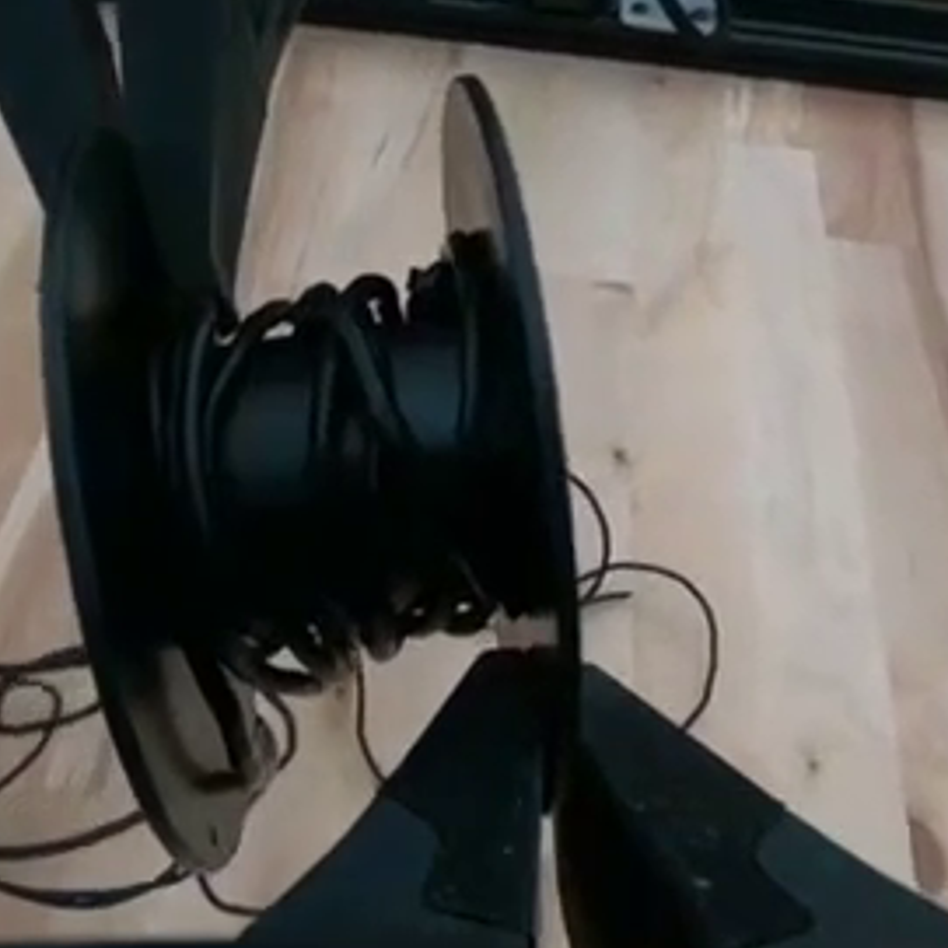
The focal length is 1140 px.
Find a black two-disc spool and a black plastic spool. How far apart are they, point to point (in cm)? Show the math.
Black two-disc spool: at (306, 449), depth: about 10.9 cm
Black plastic spool: at (197, 750), depth: about 11.6 cm
Offset in the image plane: about 3.3 cm
Depth offset = 11.6 - 10.9 = 0.7 cm
Distance = sqrt(offset in the image plane^2 + depth offset^2) = sqrt(3.3^2 + 0.7^2) = 3.4 cm
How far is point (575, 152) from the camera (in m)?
0.538
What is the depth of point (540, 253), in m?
0.496
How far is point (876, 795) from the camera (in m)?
0.354
